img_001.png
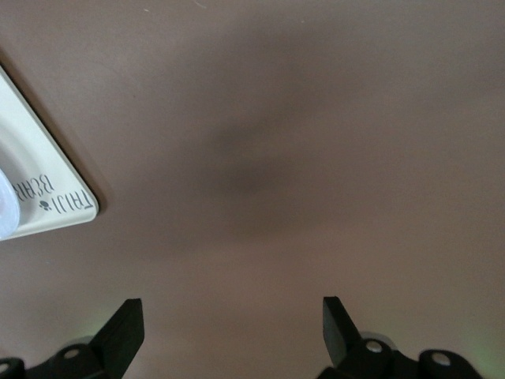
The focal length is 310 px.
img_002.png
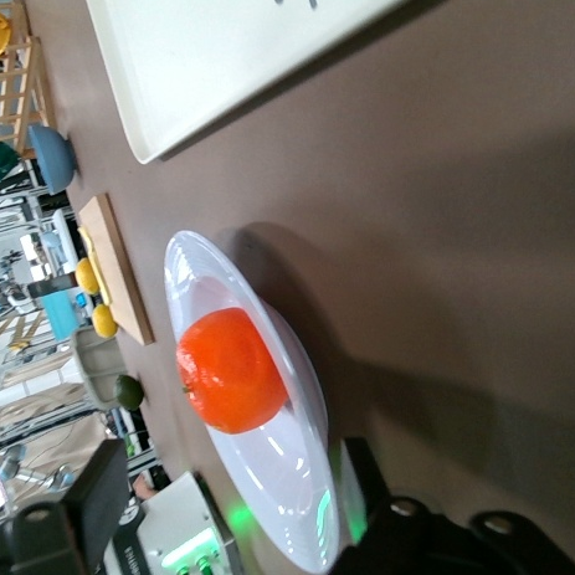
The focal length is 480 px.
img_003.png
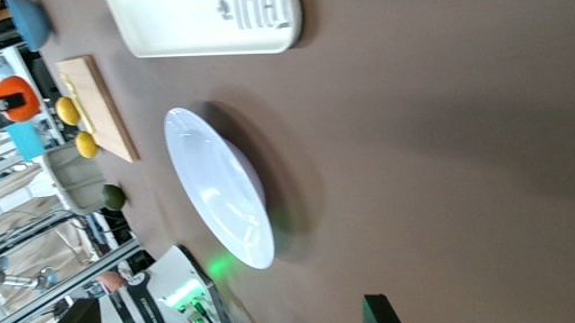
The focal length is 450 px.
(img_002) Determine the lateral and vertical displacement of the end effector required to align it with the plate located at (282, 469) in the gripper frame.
2.3 cm to the right, 8.6 cm down
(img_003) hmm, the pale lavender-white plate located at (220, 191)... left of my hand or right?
left
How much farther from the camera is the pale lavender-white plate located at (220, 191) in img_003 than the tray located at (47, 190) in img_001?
14.2 cm
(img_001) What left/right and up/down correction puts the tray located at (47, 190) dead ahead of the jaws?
29.7 cm to the left, 2.6 cm up
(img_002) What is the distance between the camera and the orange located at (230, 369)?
around 26.7 cm
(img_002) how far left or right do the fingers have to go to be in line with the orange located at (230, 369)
0.8 cm to the left
